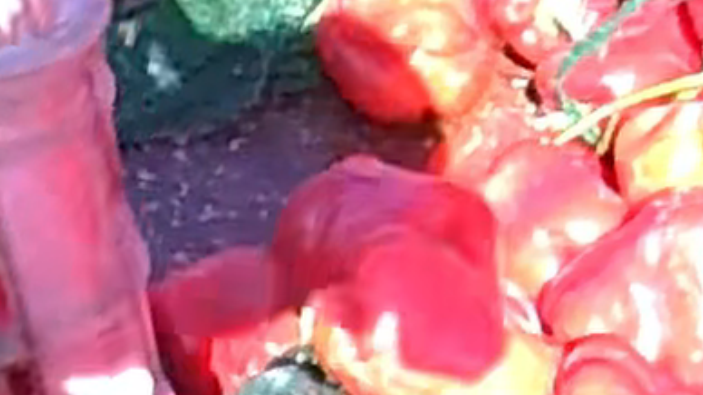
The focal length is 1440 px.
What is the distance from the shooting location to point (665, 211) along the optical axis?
713mm

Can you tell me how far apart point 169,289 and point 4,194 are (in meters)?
0.245

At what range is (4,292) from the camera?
1.658ft

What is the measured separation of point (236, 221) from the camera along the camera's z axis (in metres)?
0.896

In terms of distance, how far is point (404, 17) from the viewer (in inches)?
36.19

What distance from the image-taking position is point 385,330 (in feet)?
2.122

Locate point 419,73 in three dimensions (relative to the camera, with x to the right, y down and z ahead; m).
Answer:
(0.044, -0.080, 0.938)

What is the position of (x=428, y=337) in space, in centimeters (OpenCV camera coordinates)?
(3.6, 6.5, 67.0)

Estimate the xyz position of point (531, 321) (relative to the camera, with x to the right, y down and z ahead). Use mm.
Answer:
(87, 60, 696)

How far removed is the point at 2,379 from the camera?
1.659 ft

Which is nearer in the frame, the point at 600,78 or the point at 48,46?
the point at 48,46

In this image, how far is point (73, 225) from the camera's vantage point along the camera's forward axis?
20.00 inches

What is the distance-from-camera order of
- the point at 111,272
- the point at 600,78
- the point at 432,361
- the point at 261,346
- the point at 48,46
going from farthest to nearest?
the point at 600,78
the point at 261,346
the point at 432,361
the point at 111,272
the point at 48,46

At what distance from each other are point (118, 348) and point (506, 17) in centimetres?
49.9

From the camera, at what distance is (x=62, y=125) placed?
482 mm

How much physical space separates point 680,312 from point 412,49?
12.37 inches

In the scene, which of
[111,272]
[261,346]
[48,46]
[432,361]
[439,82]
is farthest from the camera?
[439,82]

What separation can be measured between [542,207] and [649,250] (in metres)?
0.082

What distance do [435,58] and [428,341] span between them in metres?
0.313

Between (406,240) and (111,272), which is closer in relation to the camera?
(111,272)

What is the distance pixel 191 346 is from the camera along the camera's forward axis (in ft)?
2.361

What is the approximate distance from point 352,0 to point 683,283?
32.9 cm

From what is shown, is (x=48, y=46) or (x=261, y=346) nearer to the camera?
(x=48, y=46)
